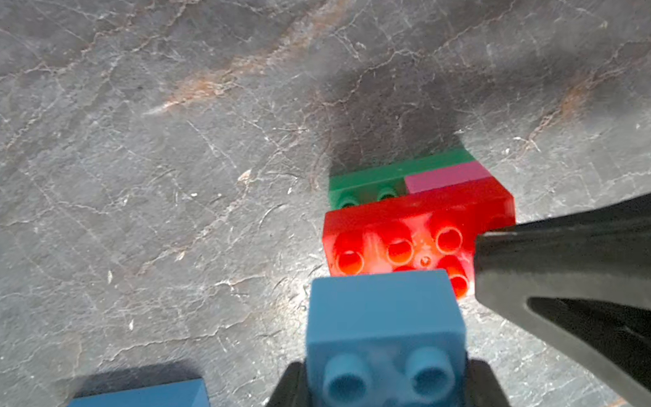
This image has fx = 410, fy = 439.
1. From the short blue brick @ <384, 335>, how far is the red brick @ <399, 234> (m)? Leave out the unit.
0.056
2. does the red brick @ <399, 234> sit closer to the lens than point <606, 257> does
no
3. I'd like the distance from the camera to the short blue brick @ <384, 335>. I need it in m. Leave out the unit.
0.083
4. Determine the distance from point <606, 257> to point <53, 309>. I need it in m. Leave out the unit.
0.229
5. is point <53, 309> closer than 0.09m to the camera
no
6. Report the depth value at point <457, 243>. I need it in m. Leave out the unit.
0.131
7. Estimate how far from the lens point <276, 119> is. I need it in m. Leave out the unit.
0.180
